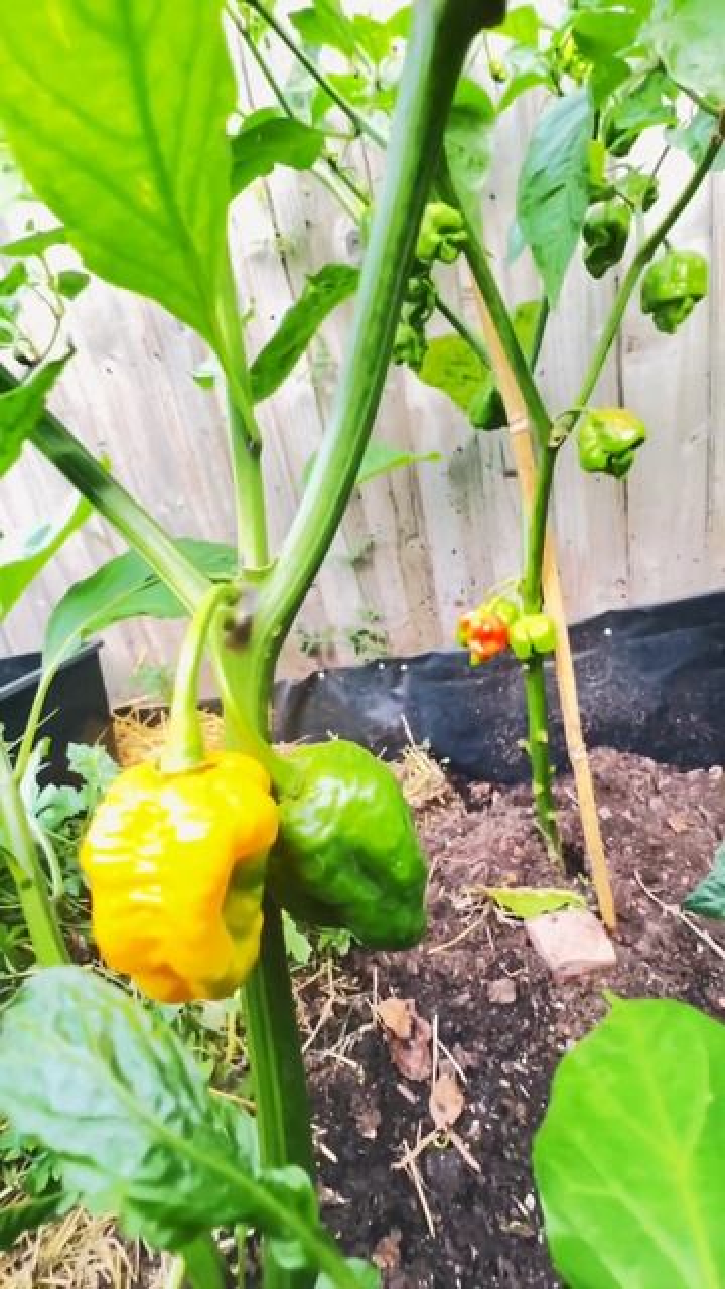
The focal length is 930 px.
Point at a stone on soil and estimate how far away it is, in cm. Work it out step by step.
Pixel: (570, 943)
Endpoints: (526, 923), (615, 961)
Apparent size = √((615 - 526)² + (961 - 923)²) = 97 px
True size ≈ 5.9 cm
Distance from the camera = focal length × true size / apparent size = 930 × 5.9 / 97 = 56.6 cm
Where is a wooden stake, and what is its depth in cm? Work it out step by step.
Pixel: (560, 623)
Endpoints: (476, 291), (615, 925)
Apparent size = √((615 - 476)² + (925 - 291)²) = 649 px
True size ≈ 38.5 cm
Distance from the camera = focal length × true size / apparent size = 930 × 38.5 / 649 = 55.2 cm
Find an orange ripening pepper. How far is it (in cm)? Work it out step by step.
Pixel: (182, 875)
Endpoints: (164, 1001), (210, 756)
Apparent size = √((210 - 164)² + (1001 - 756)²) = 249 px
True size ≈ 6.2 cm
Distance from the camera = focal length × true size / apparent size = 930 × 6.2 / 249 = 23.2 cm
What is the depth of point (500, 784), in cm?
77.1
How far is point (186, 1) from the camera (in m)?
0.214
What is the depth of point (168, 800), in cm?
23.2
